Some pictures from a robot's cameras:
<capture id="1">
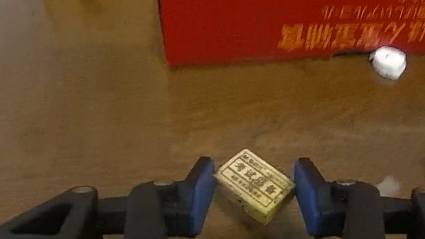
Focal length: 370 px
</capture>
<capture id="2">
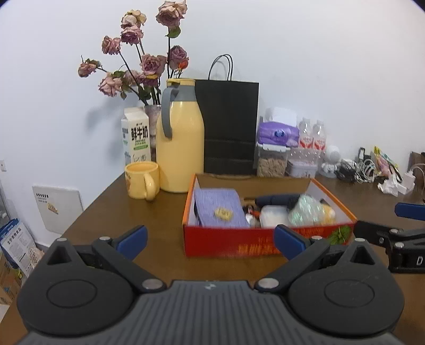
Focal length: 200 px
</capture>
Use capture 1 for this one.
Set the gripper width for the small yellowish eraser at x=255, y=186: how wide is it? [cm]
That'd be about 2.2cm.
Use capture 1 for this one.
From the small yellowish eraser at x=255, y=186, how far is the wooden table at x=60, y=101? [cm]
17.9cm
